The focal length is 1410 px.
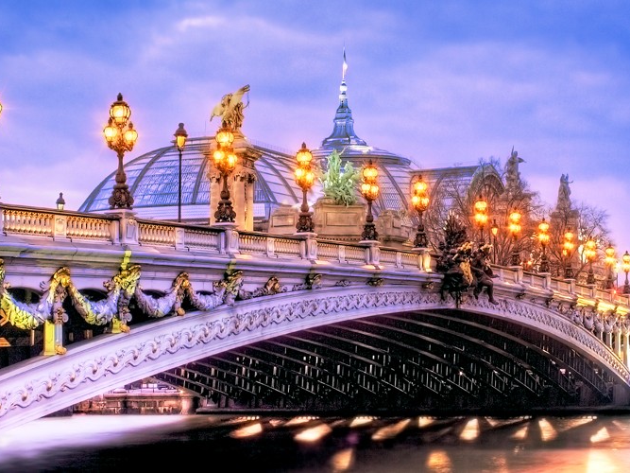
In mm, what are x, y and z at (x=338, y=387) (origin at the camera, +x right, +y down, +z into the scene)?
(1129, 7203, 67265)

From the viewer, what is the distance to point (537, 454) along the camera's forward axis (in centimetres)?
5074

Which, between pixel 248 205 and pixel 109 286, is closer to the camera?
pixel 109 286

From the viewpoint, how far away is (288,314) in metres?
34.0

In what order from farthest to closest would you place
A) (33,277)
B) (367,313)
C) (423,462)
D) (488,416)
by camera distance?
1. (488,416)
2. (423,462)
3. (367,313)
4. (33,277)

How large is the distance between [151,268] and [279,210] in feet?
155

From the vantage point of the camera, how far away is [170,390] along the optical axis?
76.7m

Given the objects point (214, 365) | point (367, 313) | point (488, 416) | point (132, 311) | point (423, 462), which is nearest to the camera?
point (132, 311)

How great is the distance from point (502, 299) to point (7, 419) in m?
30.0

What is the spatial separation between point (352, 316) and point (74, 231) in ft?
44.6

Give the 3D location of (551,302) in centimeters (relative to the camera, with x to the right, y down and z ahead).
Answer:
(976, 271, 5826)

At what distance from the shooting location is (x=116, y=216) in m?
26.8

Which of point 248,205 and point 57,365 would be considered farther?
point 248,205

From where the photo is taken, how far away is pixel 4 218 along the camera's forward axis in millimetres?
23681

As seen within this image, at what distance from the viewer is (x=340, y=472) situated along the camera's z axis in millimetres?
44761

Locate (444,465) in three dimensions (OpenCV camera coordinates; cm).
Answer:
(433, 767, 4714)

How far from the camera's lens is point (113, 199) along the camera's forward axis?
2746cm

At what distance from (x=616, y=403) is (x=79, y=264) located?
50.7 meters

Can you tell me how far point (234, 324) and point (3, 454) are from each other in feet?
74.3

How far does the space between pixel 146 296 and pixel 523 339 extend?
3384 centimetres

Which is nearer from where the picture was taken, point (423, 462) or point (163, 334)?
point (163, 334)

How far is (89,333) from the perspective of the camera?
95.5ft

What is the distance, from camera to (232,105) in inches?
1859
